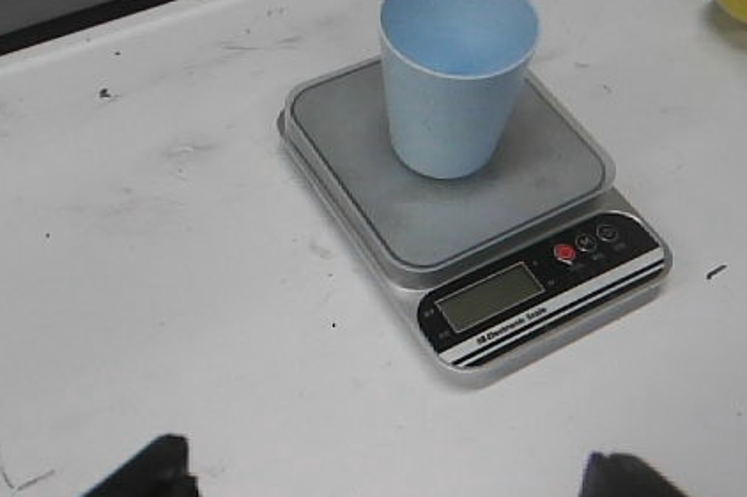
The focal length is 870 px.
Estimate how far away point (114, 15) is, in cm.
57.2
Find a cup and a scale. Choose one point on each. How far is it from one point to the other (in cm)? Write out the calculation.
Cup: at (459, 25), depth ≈ 43.2 cm
Scale: at (501, 264), depth ≈ 45.0 cm
Difference across the image ≈ 12.0 cm
Depth difference = 45.0 - 43.2 = 1.8 cm
Total distance = sqrt(difference across the image^2 + depth difference^2) = sqrt(12.0^2 + 1.8^2) = 12.1 cm
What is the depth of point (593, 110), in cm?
54.7
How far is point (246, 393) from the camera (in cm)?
42.5
